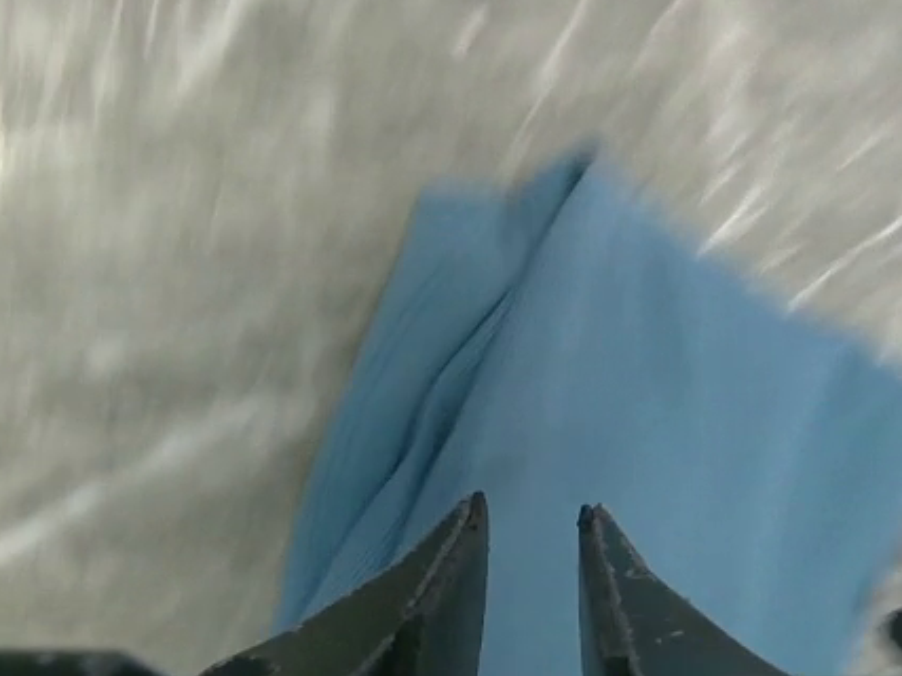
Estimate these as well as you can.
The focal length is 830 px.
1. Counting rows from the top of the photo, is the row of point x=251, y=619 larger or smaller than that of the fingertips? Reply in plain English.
The row number is larger for point x=251, y=619.
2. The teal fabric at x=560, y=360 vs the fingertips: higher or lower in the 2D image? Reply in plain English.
The teal fabric at x=560, y=360 is higher in the 2D image.
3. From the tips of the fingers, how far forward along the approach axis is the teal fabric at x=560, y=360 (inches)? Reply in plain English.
The axial distance from the jaws to the teal fabric is 4 inches.
